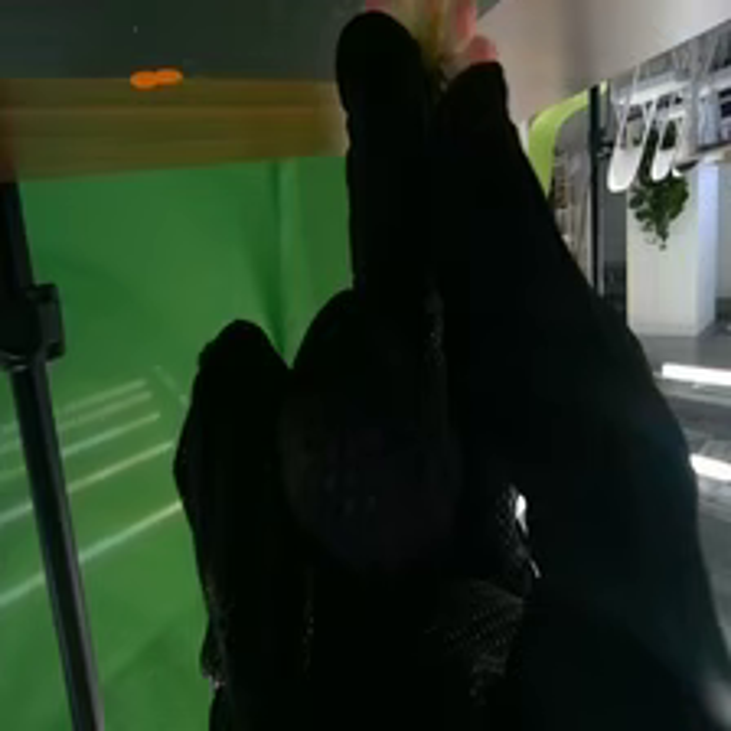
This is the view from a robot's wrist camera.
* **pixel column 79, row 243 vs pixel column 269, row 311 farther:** pixel column 269, row 311
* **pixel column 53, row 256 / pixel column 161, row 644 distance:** 635 mm
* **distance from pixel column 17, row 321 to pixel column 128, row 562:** 881 mm
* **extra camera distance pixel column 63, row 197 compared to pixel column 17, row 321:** 616 mm
